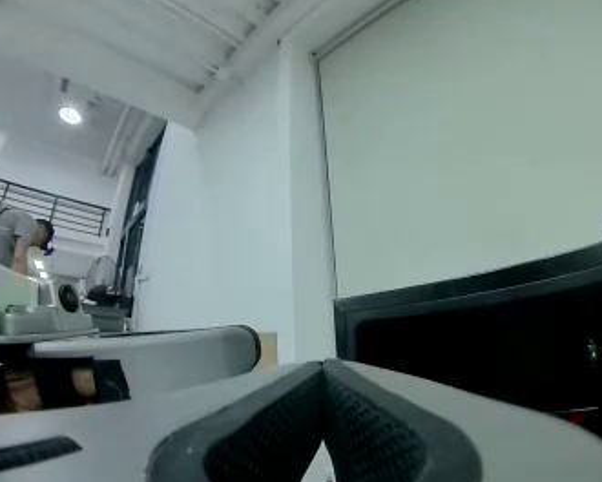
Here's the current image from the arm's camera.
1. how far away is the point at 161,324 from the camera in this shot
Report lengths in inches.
The point at 161,324 sits about 76.7 in away.
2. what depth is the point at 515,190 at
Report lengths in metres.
0.695 m.
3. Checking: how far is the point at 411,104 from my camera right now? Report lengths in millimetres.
It's about 1024 mm away.
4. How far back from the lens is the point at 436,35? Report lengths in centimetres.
97.3 cm or so.
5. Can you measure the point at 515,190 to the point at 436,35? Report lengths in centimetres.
Just about 83.1 cm.
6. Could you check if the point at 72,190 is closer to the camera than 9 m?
yes
